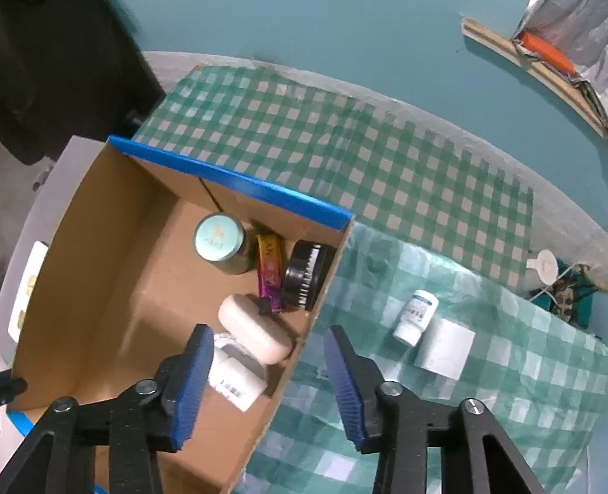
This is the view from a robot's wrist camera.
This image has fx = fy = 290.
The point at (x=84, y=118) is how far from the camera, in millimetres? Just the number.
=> 707
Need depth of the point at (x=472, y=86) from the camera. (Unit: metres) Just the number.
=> 0.515
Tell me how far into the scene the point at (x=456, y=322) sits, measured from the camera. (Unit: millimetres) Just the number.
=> 267
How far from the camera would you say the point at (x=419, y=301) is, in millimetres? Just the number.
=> 251
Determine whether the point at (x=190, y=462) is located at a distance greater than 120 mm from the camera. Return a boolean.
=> True
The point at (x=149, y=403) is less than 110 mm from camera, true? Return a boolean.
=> True
